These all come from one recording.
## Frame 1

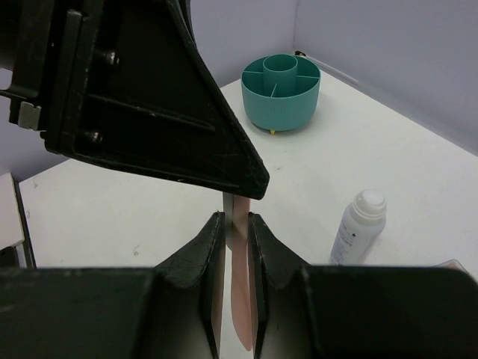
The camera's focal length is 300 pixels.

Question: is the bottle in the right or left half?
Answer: Right.

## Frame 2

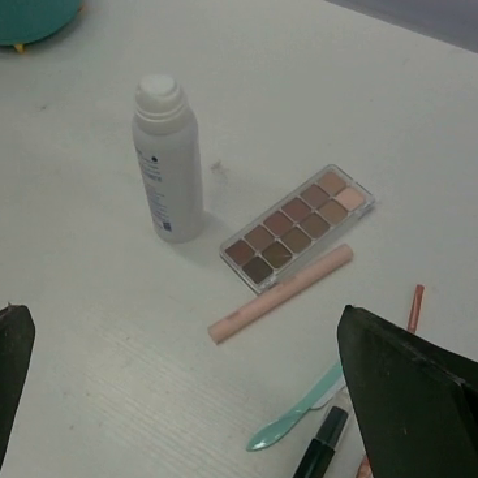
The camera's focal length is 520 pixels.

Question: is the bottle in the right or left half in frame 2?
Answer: Left.

